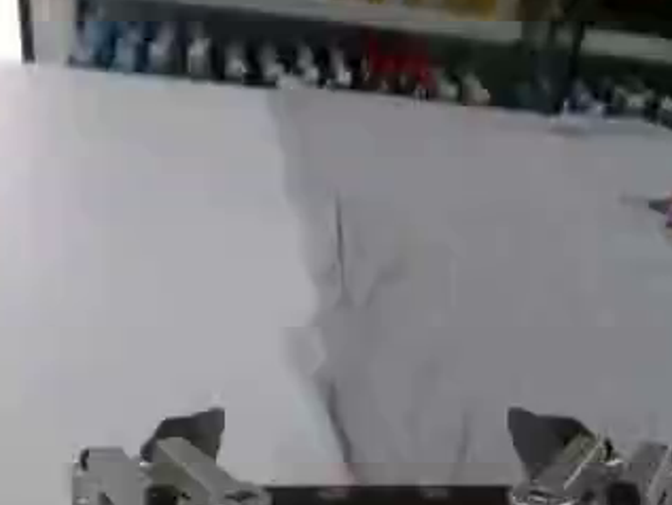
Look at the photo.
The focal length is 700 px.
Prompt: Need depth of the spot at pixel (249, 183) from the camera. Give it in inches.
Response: It's roughly 19.1 inches from the lens.

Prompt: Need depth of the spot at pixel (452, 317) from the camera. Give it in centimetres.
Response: Around 38.4 centimetres.

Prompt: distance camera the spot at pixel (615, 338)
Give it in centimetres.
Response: Around 39.1 centimetres.

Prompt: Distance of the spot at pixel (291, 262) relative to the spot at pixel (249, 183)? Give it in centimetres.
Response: Somewhere around 10.0 centimetres.

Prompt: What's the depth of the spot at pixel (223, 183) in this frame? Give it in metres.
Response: Roughly 0.479 metres from the viewpoint.

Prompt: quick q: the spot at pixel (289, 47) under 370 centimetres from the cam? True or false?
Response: True.

